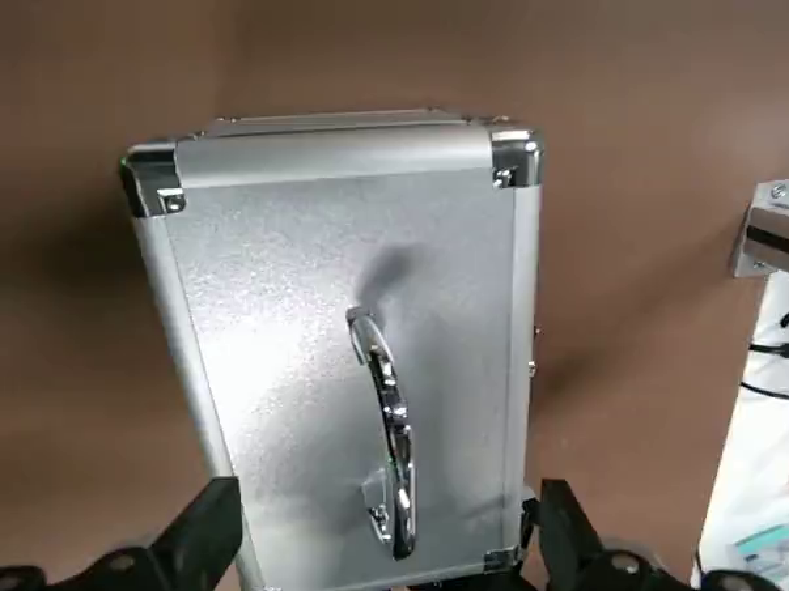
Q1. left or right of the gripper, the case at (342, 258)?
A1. left

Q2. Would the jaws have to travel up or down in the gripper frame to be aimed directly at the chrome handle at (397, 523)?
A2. down

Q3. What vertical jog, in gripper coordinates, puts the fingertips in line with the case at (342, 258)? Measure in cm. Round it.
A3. 7 cm up

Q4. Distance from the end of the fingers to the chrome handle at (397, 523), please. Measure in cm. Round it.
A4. 5 cm

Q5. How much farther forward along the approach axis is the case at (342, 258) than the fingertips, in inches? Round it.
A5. 2 in

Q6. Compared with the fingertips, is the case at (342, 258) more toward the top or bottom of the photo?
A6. top

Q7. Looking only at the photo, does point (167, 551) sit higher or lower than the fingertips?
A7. lower

